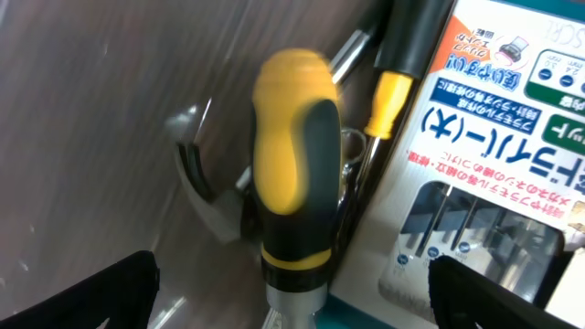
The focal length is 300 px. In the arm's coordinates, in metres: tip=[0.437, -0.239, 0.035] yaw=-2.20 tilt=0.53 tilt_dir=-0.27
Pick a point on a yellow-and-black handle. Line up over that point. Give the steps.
Yellow-and-black handle: pixel (297, 126)
Spot straight below the gripper: (291, 270)
Error right in the picture ≈ 0.005 m
Error up in the picture ≈ 0.044 m
Picture right, in the arm's axes = (cos(yaw), sin(yaw)) = (cos(-2.20), sin(-2.20)) = (-0.589, -0.808)
Picture up, in the arm's axes = (-sin(yaw), cos(yaw)) = (0.808, -0.589)
Move = error right × picture right + error up × picture up = 0.005 × (-0.589, -0.808) + 0.044 × (0.808, -0.589) = (0.033, -0.030) m
New position = tip + move = (0.437, -0.239) + (0.033, -0.030) = (0.470, -0.269) m
Length of the move = √(0.033² + (-0.030)²) = 0.045 m
Lined up to begin with (within 0.02 m)? 0.045 ≥ 0.02, so no
